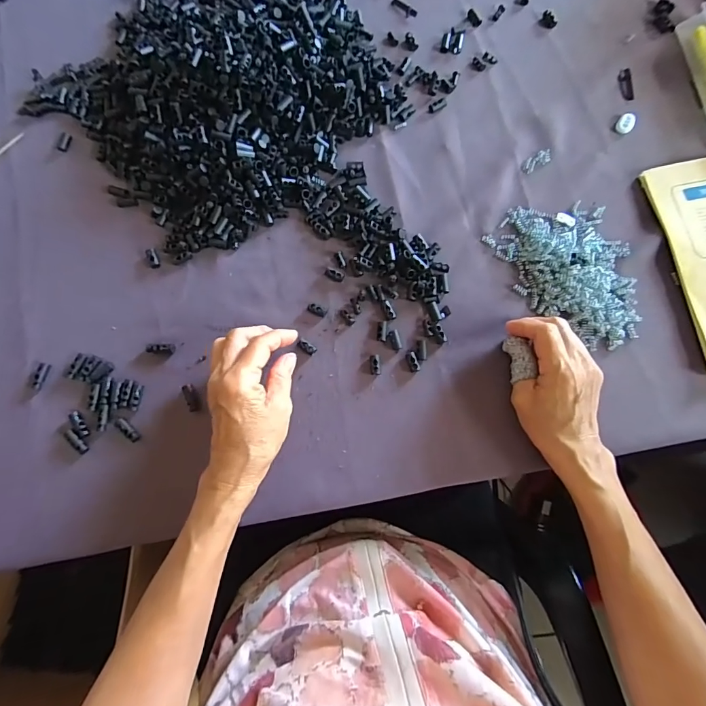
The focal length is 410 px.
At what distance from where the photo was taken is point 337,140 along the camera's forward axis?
413 millimetres

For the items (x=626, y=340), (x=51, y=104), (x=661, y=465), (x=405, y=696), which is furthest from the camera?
(x=661, y=465)

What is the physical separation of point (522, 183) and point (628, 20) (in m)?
0.240

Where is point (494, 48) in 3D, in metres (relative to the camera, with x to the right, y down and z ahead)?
(0.157, -0.339, 0.430)

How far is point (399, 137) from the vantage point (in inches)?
16.40

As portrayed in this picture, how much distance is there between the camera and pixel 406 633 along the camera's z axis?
0.296 m

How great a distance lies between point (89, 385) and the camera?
38.8 cm

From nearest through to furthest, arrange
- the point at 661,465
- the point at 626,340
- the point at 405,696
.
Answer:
the point at 405,696 → the point at 626,340 → the point at 661,465

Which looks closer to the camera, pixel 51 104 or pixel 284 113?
pixel 284 113

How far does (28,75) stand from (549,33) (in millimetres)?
589

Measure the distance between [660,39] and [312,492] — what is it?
1.965 feet

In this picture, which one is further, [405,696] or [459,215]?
[459,215]

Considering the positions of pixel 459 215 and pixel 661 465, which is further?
pixel 661 465

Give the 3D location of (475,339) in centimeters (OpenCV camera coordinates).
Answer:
(11.5, -1.4, 37.8)

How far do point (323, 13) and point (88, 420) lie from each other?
0.470 metres

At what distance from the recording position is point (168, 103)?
1.254 feet

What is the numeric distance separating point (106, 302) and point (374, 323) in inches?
10.48

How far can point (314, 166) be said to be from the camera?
0.406 meters

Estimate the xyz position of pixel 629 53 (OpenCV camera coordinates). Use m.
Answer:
(0.302, -0.329, 0.418)

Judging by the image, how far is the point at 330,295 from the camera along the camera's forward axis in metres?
0.392

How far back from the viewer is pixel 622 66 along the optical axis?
0.417 meters

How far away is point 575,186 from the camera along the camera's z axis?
1.309 ft

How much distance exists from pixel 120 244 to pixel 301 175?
0.196 meters
